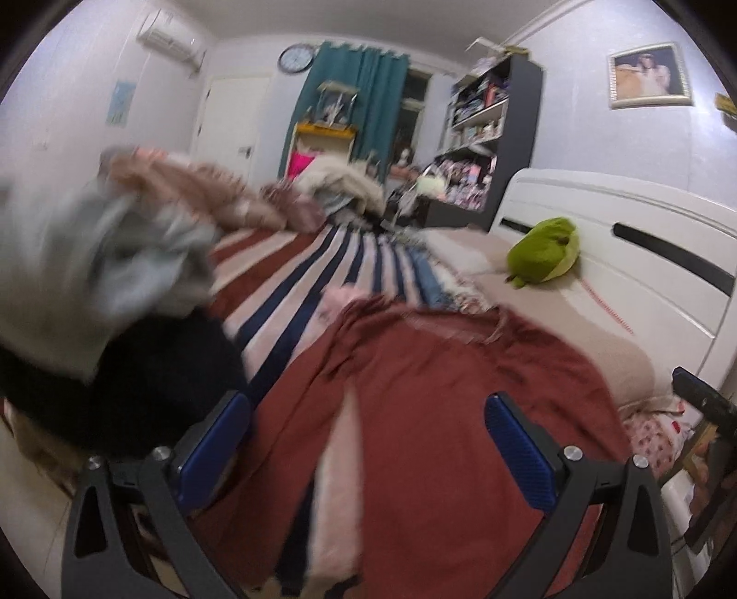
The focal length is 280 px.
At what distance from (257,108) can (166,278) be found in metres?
3.446

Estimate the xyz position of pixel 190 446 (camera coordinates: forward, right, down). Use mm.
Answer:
(70, -56, 43)

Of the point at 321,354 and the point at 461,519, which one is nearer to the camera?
the point at 461,519

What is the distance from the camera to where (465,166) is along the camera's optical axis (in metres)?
2.066

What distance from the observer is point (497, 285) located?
0.824 metres

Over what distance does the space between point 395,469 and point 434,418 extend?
93 millimetres

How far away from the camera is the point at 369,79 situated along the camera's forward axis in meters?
2.309

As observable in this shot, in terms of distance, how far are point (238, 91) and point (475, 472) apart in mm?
3849

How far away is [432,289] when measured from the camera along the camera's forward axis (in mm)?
845

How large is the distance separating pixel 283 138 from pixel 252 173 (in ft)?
1.793

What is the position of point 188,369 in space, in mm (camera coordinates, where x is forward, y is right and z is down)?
(193, -145, 47)

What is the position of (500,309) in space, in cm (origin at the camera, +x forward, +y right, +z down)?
(55.7, 28.5, -0.4)

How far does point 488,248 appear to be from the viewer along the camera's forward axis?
1.119 meters

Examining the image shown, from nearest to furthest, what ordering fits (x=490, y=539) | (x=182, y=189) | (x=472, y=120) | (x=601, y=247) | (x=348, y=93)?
(x=490, y=539), (x=182, y=189), (x=601, y=247), (x=472, y=120), (x=348, y=93)

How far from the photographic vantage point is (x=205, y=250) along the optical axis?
0.229 m

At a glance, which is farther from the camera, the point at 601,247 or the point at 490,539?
the point at 601,247

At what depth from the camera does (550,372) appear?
42.2 cm

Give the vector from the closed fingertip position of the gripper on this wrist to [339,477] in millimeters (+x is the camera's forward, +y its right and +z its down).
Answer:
(109, -26, 125)

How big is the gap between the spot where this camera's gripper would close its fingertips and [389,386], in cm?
24.9

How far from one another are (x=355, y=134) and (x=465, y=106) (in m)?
1.157

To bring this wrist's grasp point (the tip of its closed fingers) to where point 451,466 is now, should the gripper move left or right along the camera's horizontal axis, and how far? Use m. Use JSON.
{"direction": "right", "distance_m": 0.091}

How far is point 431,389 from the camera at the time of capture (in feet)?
1.236

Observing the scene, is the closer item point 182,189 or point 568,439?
point 568,439

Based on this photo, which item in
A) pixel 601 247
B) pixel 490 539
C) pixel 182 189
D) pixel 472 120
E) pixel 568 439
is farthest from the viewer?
pixel 472 120

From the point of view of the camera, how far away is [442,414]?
1.095 ft

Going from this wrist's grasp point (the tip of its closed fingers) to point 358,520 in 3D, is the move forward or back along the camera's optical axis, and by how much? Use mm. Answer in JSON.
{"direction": "forward", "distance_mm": 71}

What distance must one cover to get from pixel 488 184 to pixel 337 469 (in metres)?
1.781
